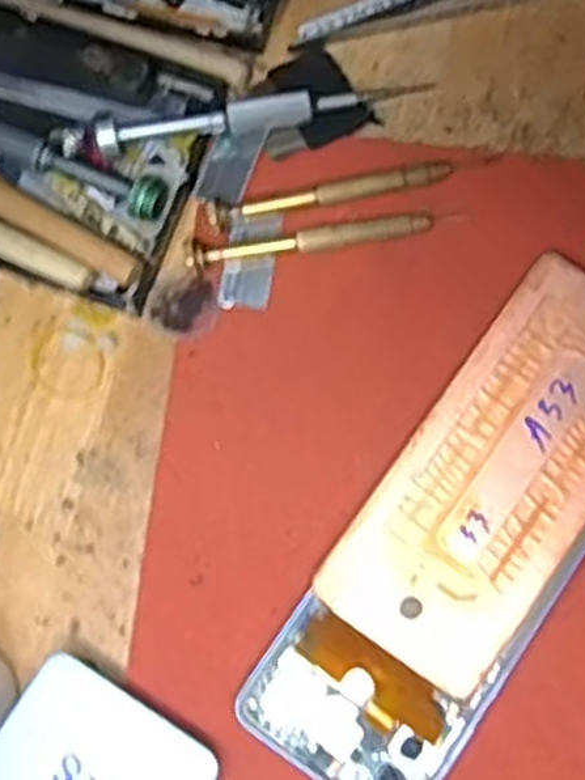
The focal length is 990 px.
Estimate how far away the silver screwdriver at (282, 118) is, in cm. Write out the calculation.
Edges: (89, 143), (433, 88)
Actual span across the view ≈ 13.2 cm
Apparent span = √((433 - 89)² + (143 - 88)²) = 348 px
Distance = focal length × actual span / apparent span = 990 × 13.2 / 348 = 37.6 cm
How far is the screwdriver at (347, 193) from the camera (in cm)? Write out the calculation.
Edges: (208, 219), (457, 167)
Actual span across the view ≈ 9.7 cm
Apparent span = √((457 - 208)² + (219 - 167)²) = 254 px
Distance = focal length × actual span / apparent span = 990 × 9.7 / 254 = 37.8 cm
